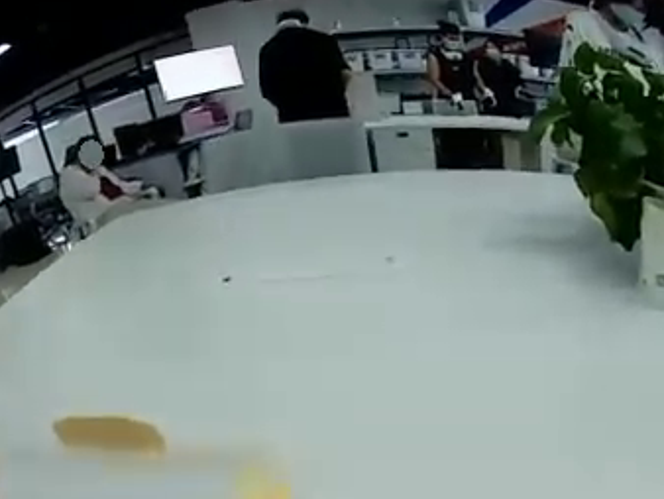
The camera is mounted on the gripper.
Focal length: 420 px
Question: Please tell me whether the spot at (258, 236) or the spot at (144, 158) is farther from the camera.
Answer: That's the spot at (144, 158).

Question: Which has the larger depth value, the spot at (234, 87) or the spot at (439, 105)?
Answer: Probably the spot at (439, 105).

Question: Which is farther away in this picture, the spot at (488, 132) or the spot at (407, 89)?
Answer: Probably the spot at (407, 89).

